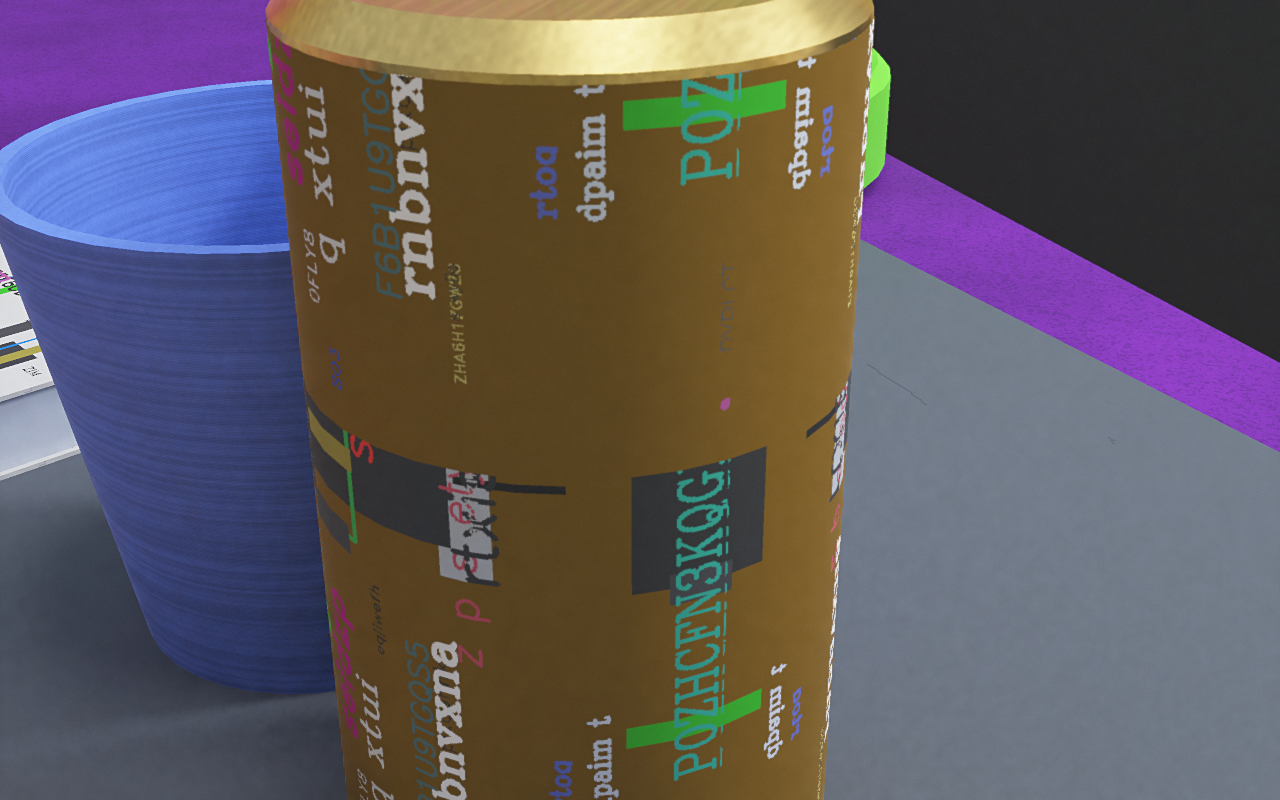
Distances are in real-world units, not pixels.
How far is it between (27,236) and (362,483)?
0.249ft

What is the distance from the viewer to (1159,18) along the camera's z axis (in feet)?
2.517

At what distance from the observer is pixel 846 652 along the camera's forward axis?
0.265 m

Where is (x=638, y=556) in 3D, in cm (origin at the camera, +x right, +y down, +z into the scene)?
(0.0, 1.7, 16.9)

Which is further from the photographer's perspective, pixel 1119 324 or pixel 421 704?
pixel 1119 324

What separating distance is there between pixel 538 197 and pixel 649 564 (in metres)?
0.043

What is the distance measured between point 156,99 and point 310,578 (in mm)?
92

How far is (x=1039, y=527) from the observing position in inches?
11.89

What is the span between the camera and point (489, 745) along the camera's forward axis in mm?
180

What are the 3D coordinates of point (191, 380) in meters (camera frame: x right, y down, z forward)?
(-0.062, -0.003, 0.220)

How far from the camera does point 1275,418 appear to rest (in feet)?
1.130

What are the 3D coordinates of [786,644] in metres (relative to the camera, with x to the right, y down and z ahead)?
(0.017, 0.029, 0.186)

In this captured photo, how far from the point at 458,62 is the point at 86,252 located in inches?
3.46

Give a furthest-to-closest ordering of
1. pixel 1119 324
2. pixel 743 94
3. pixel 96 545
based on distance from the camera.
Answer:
1. pixel 1119 324
2. pixel 96 545
3. pixel 743 94

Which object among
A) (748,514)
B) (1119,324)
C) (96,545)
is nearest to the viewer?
(748,514)

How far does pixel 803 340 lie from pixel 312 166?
0.178 ft

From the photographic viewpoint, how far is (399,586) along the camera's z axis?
0.580 ft

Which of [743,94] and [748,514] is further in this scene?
[748,514]

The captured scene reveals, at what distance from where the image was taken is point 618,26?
5.78 inches

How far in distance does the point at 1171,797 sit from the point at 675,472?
0.113 metres

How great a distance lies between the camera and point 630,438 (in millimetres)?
162

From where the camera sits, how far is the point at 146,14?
2.284 feet
